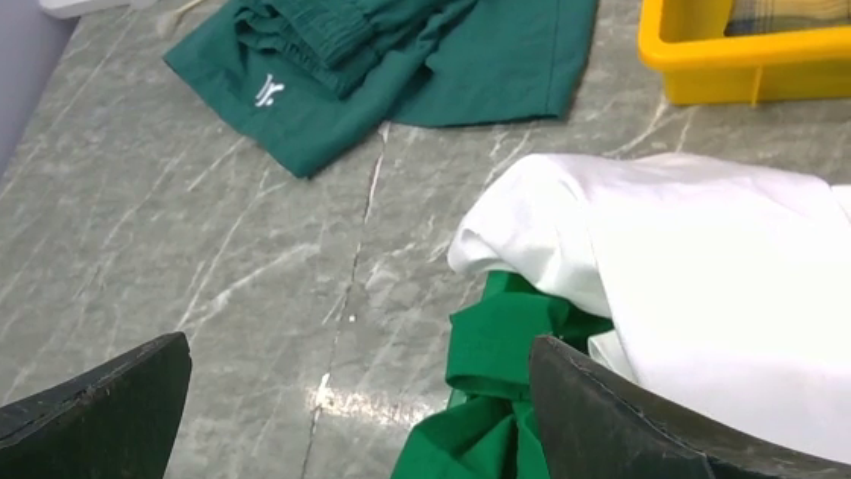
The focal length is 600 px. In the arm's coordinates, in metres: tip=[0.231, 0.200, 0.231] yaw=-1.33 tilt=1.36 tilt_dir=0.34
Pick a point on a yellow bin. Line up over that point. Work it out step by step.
Yellow bin: pixel (704, 66)
Spot straight below the gripper: (514, 453)
Offset right in the picture ≈ 0.124 m
Offset up in the picture ≈ 0.201 m
Picture right, in the arm's axes = (cos(yaw), sin(yaw)) = (cos(-1.33), sin(-1.33)) = (0.238, -0.971)
Picture up, in the arm's axes = (-sin(yaw), cos(yaw)) = (0.971, 0.238)
Move = offset right × picture right + offset up × picture up = 0.124 × (0.238, -0.971) + 0.201 × (0.971, 0.238) = (0.225, -0.073) m
Goal = tip + move = (0.231, 0.200) + (0.225, -0.073) = (0.456, 0.127) m
Distance to move = √(0.225² + (-0.073)²) = 0.237 m
Lined up before moving (within 0.02 m)? 0.237 ≥ 0.02, so no
